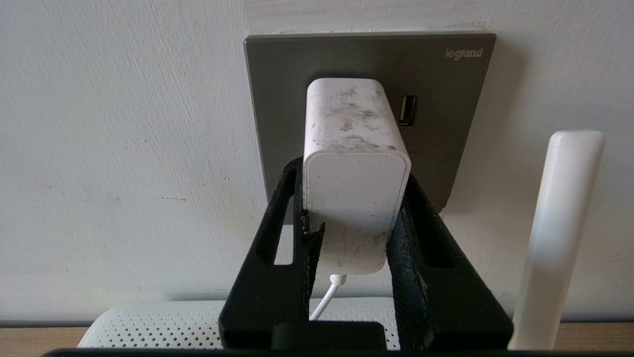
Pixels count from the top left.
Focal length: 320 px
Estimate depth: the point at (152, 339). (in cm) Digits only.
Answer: 18
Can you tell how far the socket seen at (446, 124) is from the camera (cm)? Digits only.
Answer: 13
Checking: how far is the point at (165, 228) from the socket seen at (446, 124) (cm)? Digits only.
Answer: 15
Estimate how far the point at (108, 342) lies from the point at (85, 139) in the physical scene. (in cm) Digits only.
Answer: 12
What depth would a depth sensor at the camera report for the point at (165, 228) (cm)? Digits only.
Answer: 17
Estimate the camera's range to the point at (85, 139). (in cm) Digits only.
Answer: 14
